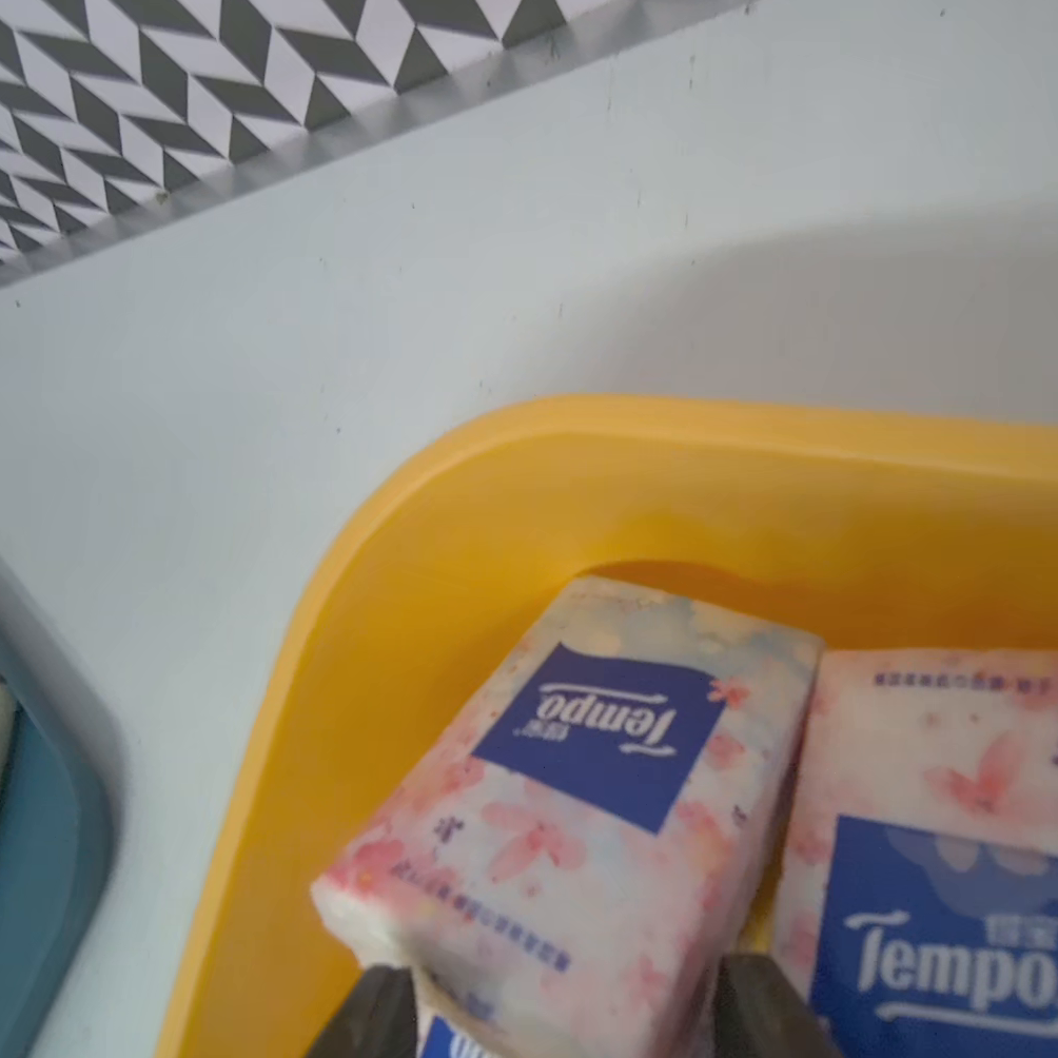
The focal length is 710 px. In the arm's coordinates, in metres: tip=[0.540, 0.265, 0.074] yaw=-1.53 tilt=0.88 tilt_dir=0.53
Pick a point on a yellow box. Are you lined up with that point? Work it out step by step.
Yellow box: pixel (443, 468)
Going straight down, the gripper lands at: (537, 982)
Gap right in the image ≈ -0.006 m
Gap up in the image ≈ 0.063 m
Image right, in the arm's axes = (cos(yaw), sin(yaw)) = (cos(-1.53), sin(-1.53)) = (0.041, -0.999)
Image up, in the arm's axes = (-sin(yaw), cos(yaw)) = (0.999, 0.041)
Move = gap right × image right + gap up × image up = -0.006 × (0.041, -0.999) + 0.063 × (0.999, 0.041) = (0.063, 0.009) m
New position = tip + move = (0.540, 0.265) + (0.063, 0.009) = (0.603, 0.274) m
Length of the move = √(0.063² + 0.009²) = 0.064 m
Lined up (within 0.02 m)? 0.064 ≥ 0.02, so no
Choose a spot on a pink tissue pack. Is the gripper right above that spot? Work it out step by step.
Pink tissue pack: pixel (563, 828)
Going straight down, the gripper lands at: (537, 982)
Gap right in the image ≈ 0.005 m
Gap up in the image ≈ 0.018 m
Image right, in the arm's axes = (cos(yaw), sin(yaw)) = (cos(-1.53), sin(-1.53)) = (0.041, -0.999)
Image up, in the arm's axes = (-sin(yaw), cos(yaw)) = (0.999, 0.041)
Move = gap right × image right + gap up × image up = 0.005 × (0.041, -0.999) + 0.018 × (0.999, 0.041) = (0.018, -0.004) m
New position = tip + move = (0.540, 0.265) + (0.018, -0.004) = (0.558, 0.261) m
Length of the move = √(0.018² + (-0.004)²) = 0.018 m
Lined up (within 0.02 m)? 0.018 < 0.02, so yes
